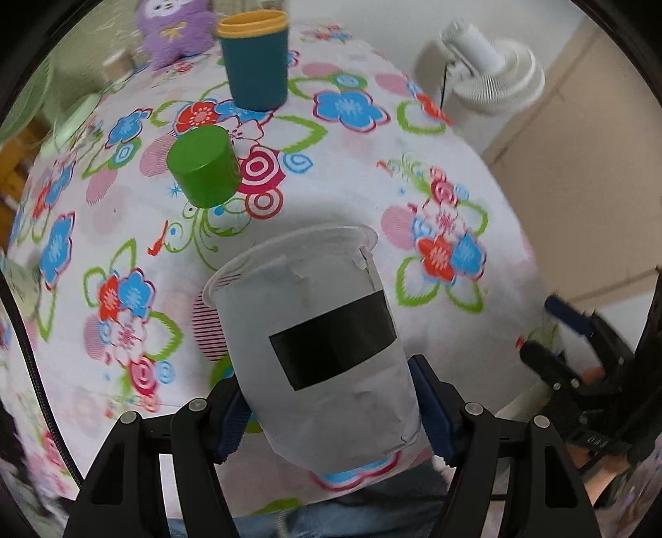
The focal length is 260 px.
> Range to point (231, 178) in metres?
0.169
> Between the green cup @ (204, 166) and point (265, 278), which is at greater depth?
green cup @ (204, 166)
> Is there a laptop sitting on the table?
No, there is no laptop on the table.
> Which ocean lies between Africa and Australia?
The Indian Ocean lies between Africa and Australia.
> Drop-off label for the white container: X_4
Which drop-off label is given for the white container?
The white container's drop-off label is X_4.
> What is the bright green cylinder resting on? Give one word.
Tablecloth
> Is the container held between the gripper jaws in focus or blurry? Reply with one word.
Focus
